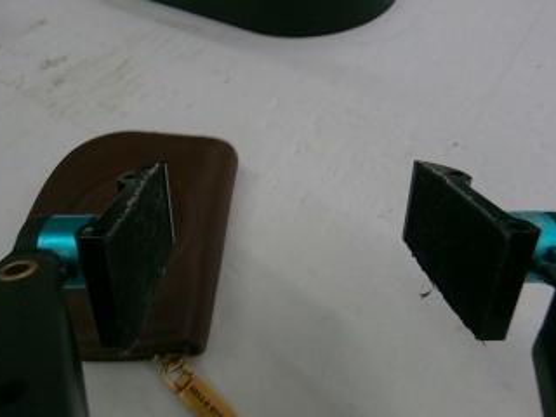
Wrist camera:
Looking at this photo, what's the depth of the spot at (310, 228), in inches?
roughly 7.0 inches
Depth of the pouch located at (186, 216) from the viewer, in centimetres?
roughly 15.6 centimetres
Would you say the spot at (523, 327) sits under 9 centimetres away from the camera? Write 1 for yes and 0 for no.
0
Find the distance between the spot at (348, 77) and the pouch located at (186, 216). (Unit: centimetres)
roughly 14.8 centimetres
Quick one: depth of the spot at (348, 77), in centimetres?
roughly 24.3 centimetres
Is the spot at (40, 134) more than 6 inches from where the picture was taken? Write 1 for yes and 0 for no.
1
